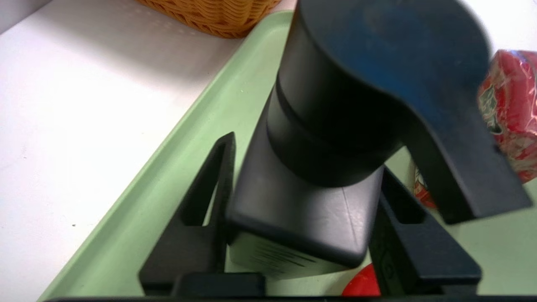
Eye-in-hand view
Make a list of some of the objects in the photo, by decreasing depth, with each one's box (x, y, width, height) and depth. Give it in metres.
1. green tray: [39, 12, 498, 289], 0.142 m
2. red round object: [342, 263, 39, 33], 0.131 m
3. red plastic package: [414, 50, 123, 158], 0.110 m

